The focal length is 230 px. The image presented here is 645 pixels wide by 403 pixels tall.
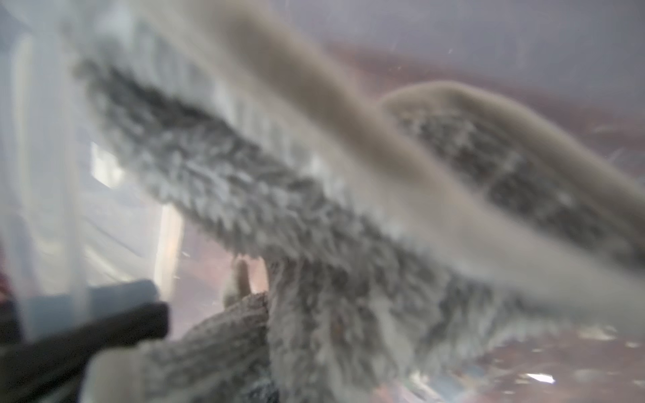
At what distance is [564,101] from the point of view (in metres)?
0.099

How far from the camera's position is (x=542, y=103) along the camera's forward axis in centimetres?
10.1

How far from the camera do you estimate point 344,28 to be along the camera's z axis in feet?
0.395

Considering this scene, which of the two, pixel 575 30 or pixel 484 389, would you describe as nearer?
pixel 575 30

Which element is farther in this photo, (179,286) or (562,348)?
(179,286)

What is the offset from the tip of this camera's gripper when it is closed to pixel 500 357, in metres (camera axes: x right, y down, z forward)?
(0.103, 0.030, 0.032)

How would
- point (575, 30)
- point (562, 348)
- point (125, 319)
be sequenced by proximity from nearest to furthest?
point (125, 319)
point (575, 30)
point (562, 348)

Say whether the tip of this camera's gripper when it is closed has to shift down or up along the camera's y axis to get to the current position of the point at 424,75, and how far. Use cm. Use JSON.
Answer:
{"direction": "up", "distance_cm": 11.0}

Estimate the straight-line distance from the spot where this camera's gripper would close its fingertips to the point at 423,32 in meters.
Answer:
0.139

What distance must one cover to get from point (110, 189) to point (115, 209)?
0.056 ft

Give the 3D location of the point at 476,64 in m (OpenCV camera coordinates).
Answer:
(0.076, -0.061, 0.106)

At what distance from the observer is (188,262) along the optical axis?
18.8cm

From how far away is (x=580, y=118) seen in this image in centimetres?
9.8

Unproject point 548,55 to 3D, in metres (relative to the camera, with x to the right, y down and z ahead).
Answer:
(0.101, -0.059, 0.098)

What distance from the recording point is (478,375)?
0.132m

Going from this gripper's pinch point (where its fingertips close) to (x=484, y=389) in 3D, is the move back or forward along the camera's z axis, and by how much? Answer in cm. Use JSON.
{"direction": "forward", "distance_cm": 3.7}

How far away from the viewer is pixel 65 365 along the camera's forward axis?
5.1 cm

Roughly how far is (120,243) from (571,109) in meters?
0.323

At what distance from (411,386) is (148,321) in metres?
0.157

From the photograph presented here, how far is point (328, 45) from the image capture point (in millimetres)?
124

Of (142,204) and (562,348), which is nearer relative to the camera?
(562,348)

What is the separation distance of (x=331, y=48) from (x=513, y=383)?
20.1 cm

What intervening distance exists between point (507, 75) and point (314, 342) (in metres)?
0.132

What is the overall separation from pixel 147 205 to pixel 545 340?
28.0 cm

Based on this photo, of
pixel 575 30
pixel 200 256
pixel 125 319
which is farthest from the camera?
pixel 200 256

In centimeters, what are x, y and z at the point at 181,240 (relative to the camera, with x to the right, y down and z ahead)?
(-10.9, 2.9, 18.6)

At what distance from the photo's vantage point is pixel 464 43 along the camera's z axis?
0.106m
